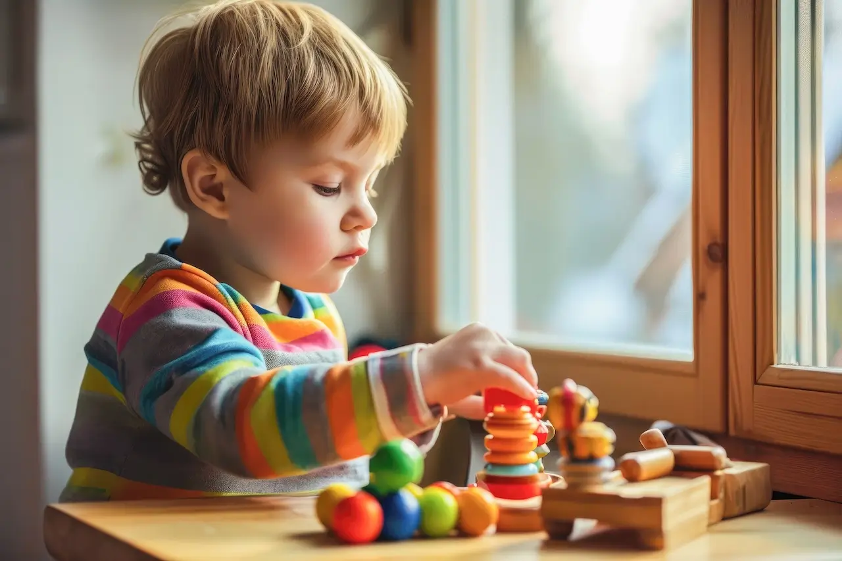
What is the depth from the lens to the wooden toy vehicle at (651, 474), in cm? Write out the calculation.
Opposite edges: (542, 492), (770, 492)
True size across the line of sight ≈ 10.9 cm
Apparent size = 770 - 542 = 228 px
Focal length ≈ 1970 px
Distance from the camera = focal length · true size / apparent size = 1970 · 10.9 / 228 = 94.2 cm
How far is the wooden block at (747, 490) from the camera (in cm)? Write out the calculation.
Opposite edges: (739, 461), (739, 515)
True size across the line of sight ≈ 2.8 cm
Apparent size = 515 - 461 = 54 px
Distance from the camera = focal length · true size / apparent size = 1970 · 2.8 / 54 = 102.1 cm
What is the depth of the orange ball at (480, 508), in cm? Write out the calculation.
Opposite edges: (476, 486), (476, 536)
True size across the line of sight ≈ 2.4 cm
Apparent size = 536 - 486 = 50 px
Distance from the camera = focal length · true size / apparent size = 1970 · 2.4 / 50 = 94.6 cm
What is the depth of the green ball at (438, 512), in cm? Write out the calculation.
Opposite edges: (436, 486), (436, 537)
True size across the line of sight ≈ 2.5 cm
Apparent size = 537 - 486 = 51 px
Distance from the camera = focal length · true size / apparent size = 1970 · 2.5 / 51 = 96.6 cm
